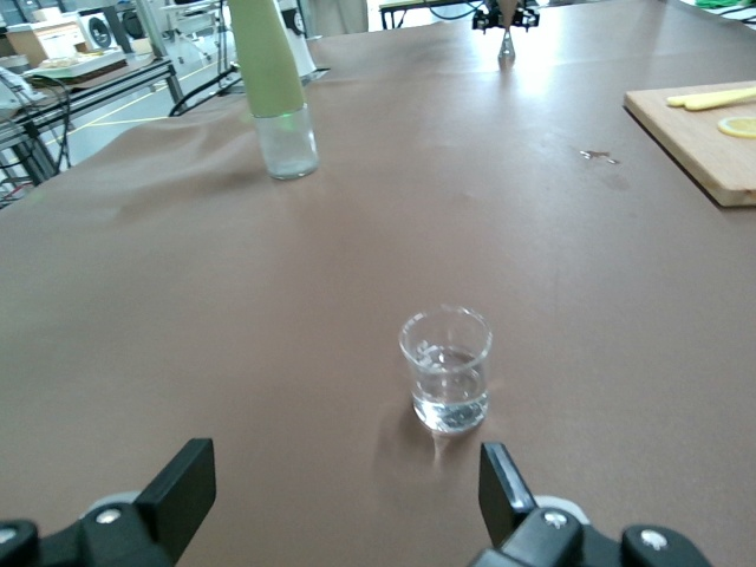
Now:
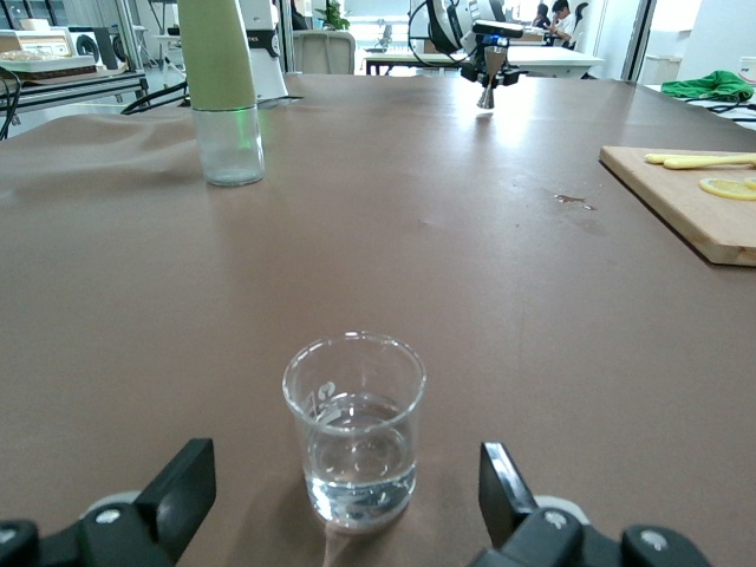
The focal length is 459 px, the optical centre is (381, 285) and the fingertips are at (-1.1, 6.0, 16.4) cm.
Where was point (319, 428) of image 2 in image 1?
[423, 368]
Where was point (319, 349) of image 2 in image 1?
[419, 320]
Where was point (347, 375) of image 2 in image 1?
[438, 335]
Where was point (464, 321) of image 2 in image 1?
[511, 283]
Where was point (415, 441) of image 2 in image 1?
[486, 374]
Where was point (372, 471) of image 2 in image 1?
[458, 396]
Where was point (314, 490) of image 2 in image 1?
[423, 408]
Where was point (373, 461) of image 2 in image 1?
[458, 390]
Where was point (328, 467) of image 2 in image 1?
[429, 394]
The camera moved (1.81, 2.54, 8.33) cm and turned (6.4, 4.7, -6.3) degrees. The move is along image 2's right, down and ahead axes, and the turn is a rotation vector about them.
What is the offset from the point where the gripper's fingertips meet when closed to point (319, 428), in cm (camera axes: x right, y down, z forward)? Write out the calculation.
Match in image 1: (423, 368)
Lens distortion: small
With the camera's turn undone = (423, 368) rotated by (-6.4, -4.7, 6.3) degrees = (373, 424)
Parallax in x = 373 − 319 = 54 px
Pixels from centre = 373 − 381 = -8 px
Depth = (focal length × move right − pixels from centre × move ahead) / parallax = (459 × 1.81 − (-8) × 8.33) / 54 = (830.79 − (-66.64)) / 54 = 897.43 / 54 = 16.6 cm
Right of the camera = (x − centre x) × depth / focal length = (319 − 381) × 16.6 / 459 = -2.2 cm
Down from the camera = (y − centre y) × depth / focal length = (428 − 285) × 16.6 / 459 = 5.2 cm
Offset = (right, down, depth) − fingertips = (-2.2, 5.2, 16.6) − (-1.1, 6.0, 16.4) = (-1.1, -0.8, 0.2) cm
Would closing now pinch that exact spot? yes
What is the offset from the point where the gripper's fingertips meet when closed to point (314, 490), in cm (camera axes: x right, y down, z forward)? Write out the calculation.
Match in image 1: (423, 408)
Lens distortion: small
With the camera's turn undone = (423, 408) rotated by (-6.4, -4.7, 6.3) degrees = (369, 466)
Parallax in x = 369 − 314 = 55 px
Pixels from centre = 369 − 381 = -12 px
Depth = (focal length × move right − pixels from centre × move ahead) / parallax = (459 × 1.81 − (-12) × 8.33) / 55 = (830.79 − (-99.96)) / 55 = 930.75 / 55 = 16.9 cm
Right of the camera = (x − centre x) × depth / focal length = (314 − 381) × 16.9 / 459 = -2.5 cm
Down from the camera = (y − centre y) × depth / focal length = (490 − 285) × 16.9 / 459 = 7.5 cm
Offset = (right, down, depth) − fingertips = (-2.5, 7.5, 16.9) − (-1.1, 6.0, 16.4) = (-1.4, 1.5, 0.5) cm
Would closing now pinch that exact spot? maybe
